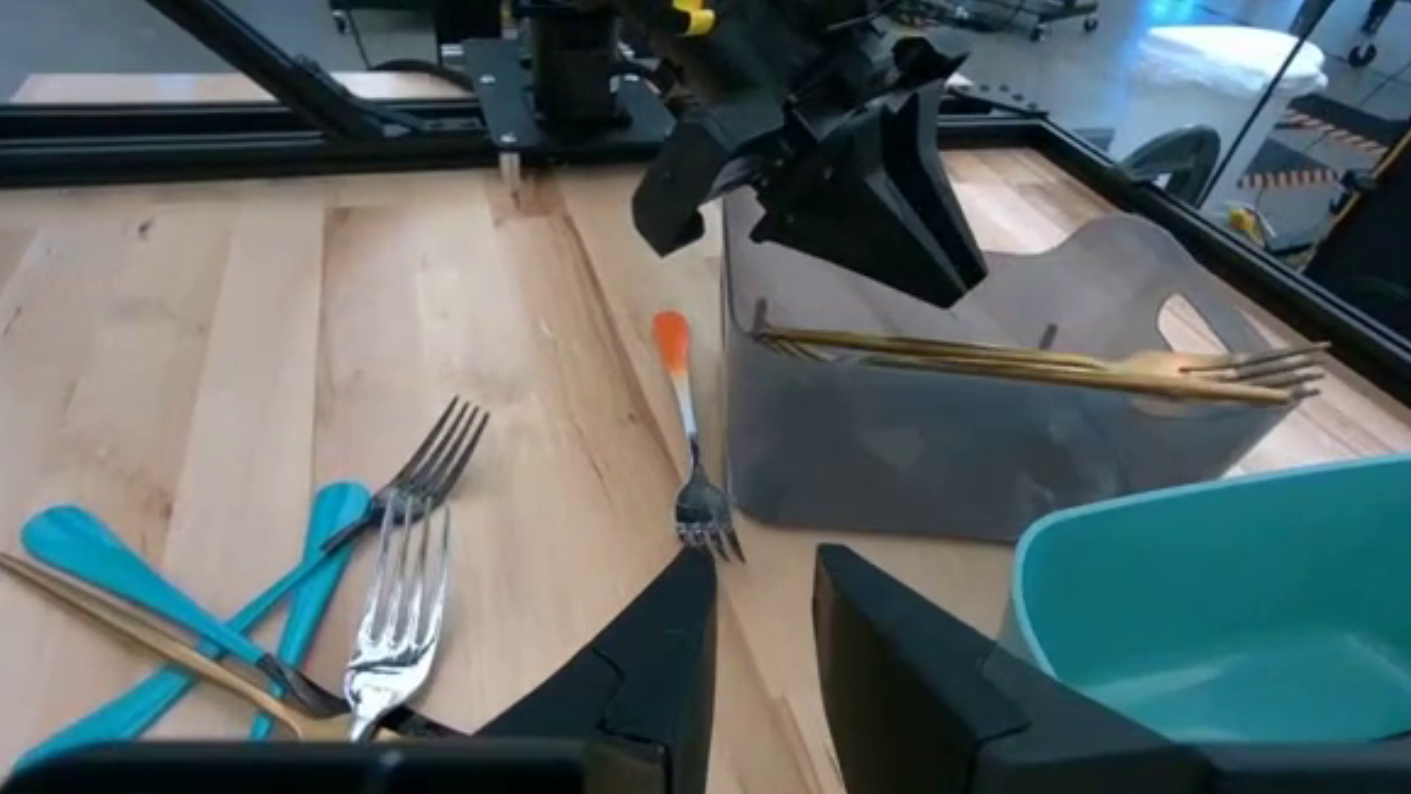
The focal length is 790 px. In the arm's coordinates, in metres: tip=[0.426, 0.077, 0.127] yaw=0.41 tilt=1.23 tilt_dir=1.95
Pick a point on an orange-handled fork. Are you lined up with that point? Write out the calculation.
Orange-handled fork: pixel (701, 504)
Going straight down, the gripper lands: below the image
Offset right in the image ≈ 0.001 m
Offset up in the image ≈ 0.146 m
Image right, in the arm's axes = (cos(yaw), sin(yaw)) = (cos(0.41), sin(0.41)) = (0.917, 0.399)
Image up, in the arm's axes = (-sin(yaw), cos(yaw)) = (-0.399, 0.917)
Move = offset right × image right + offset up × image up = 0.001 × (0.917, 0.399) + 0.146 × (-0.399, 0.917) = (-0.057, 0.134) m
Goal = tip + move = (0.426, 0.077) + (-0.057, 0.134) = (0.369, 0.211) m
Length of the move = √((-0.057)² + 0.134²) = 0.146 m
Lined up (within 0.02 m)? 0.146 ≥ 0.02, so no
